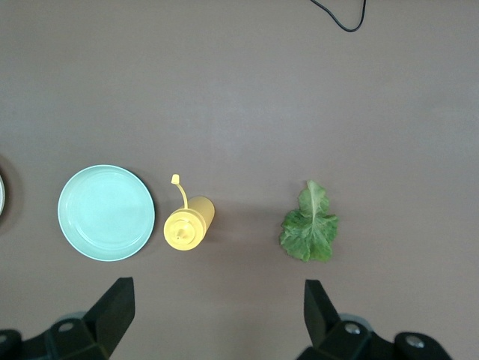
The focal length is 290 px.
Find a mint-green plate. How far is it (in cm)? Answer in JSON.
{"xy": [105, 204], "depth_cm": 59.9}
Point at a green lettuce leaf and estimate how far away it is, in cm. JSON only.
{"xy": [310, 230], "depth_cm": 59.2}
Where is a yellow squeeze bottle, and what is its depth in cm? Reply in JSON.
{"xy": [187, 225], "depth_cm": 43.2}
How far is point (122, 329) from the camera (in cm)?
13.6
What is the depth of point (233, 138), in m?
0.593
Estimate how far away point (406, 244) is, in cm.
60.7
